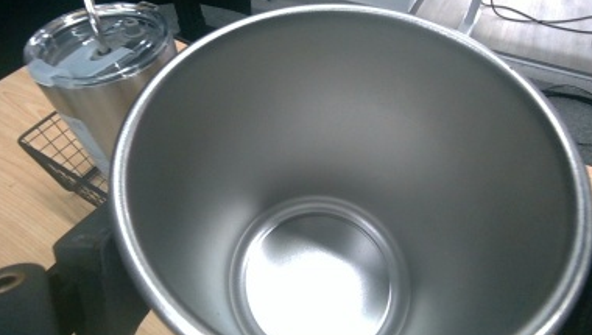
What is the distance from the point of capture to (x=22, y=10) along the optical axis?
0.86 metres

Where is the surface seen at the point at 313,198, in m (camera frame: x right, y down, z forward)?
(0.007, 0.012, 0.132)

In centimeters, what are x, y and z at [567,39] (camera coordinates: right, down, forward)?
(130.3, -61.3, 159.6)

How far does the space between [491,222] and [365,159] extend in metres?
0.04

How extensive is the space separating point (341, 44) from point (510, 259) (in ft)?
0.23

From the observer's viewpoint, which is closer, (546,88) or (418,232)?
(418,232)

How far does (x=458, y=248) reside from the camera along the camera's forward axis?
0.307 ft

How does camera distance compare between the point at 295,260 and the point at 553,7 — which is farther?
the point at 553,7

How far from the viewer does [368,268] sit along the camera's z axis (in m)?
0.12

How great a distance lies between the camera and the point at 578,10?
174.3cm

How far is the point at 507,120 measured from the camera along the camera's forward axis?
82 millimetres

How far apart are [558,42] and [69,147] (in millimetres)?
2005

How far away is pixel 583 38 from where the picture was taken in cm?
159.7

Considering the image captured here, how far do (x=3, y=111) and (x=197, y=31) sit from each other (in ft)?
4.04

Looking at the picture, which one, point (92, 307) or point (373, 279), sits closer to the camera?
point (92, 307)

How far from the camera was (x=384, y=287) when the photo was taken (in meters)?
0.12

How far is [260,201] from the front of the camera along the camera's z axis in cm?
12.2
